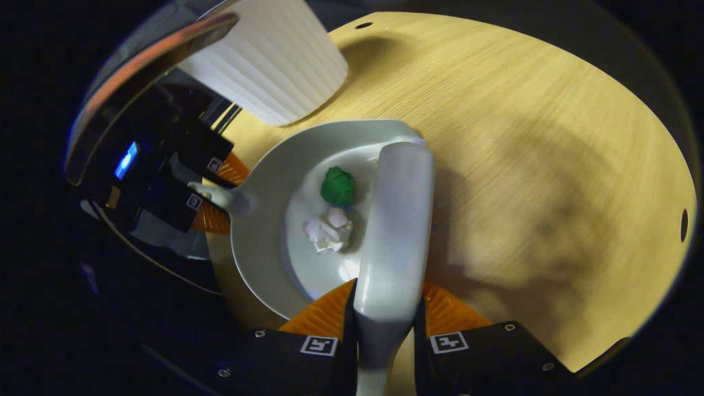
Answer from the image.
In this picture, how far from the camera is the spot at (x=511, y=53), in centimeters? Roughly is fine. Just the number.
15
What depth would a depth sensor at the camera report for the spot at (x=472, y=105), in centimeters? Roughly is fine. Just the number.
17
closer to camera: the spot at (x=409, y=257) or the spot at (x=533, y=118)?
spot at (x=409, y=257)
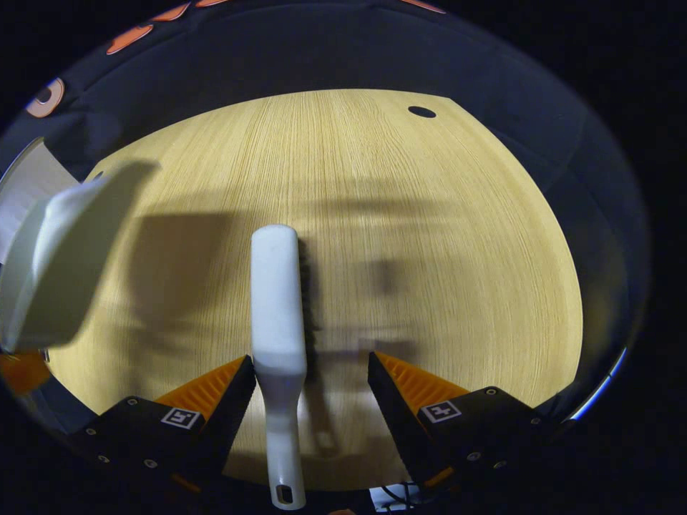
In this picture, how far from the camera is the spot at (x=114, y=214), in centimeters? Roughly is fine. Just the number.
23
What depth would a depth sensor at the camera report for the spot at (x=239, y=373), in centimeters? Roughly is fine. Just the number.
11
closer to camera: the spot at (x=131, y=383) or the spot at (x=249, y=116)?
spot at (x=131, y=383)
